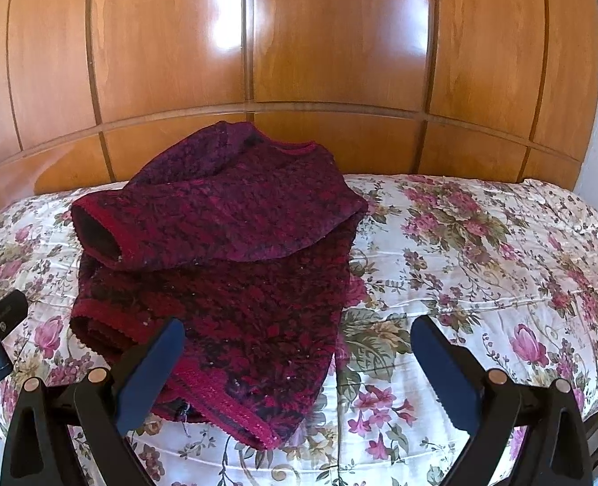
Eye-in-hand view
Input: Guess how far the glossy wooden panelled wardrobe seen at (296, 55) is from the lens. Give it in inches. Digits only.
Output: 17.9
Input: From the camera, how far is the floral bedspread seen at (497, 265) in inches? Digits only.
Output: 13.8
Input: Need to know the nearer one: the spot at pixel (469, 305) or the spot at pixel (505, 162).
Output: spot at pixel (469, 305)
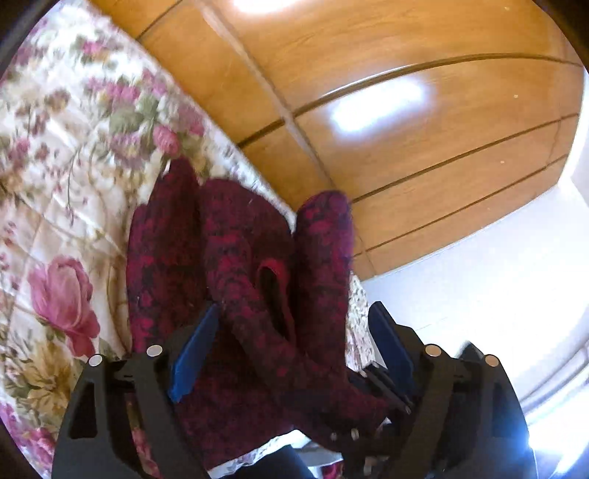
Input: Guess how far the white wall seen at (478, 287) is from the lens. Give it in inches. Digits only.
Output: 38.4
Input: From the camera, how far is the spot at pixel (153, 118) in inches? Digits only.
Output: 9.2
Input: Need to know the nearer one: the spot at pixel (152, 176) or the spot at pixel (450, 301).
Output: spot at pixel (152, 176)
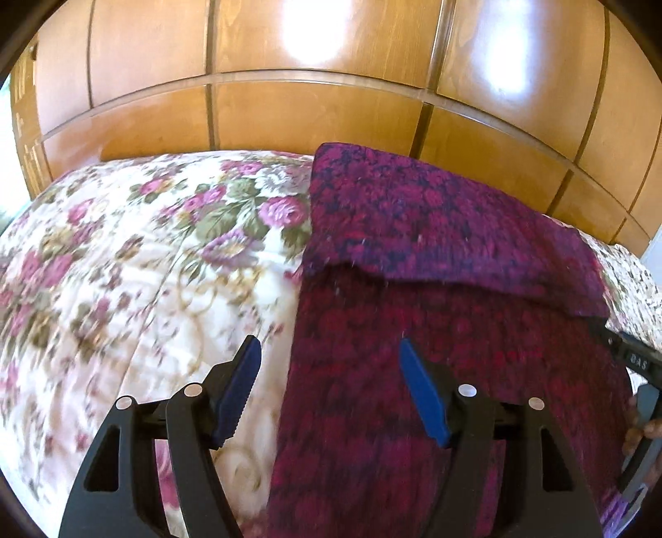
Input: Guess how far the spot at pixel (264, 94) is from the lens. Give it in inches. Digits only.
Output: 13.9
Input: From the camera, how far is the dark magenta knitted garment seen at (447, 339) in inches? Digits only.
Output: 6.3
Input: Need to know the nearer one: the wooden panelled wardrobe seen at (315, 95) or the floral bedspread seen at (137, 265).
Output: floral bedspread
